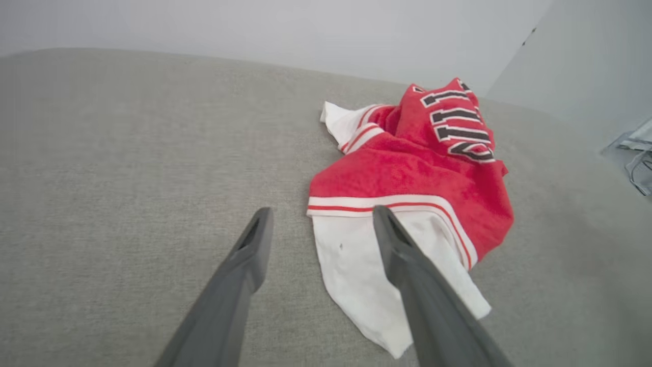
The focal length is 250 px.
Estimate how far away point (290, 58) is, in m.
0.544
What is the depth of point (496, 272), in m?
0.222
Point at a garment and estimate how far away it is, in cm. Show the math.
Position in the image: (419, 167)
Edge pixels: (315, 239), (508, 200)
Size in pixels = sqrt((508 - 315)^2 + (239 - 200)^2) = 197 px
True size ≈ 15.3 cm
Distance from the camera = focal length * true size / size in pixels = 250 * 15.3 / 197 = 19.4 cm
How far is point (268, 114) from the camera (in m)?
0.292
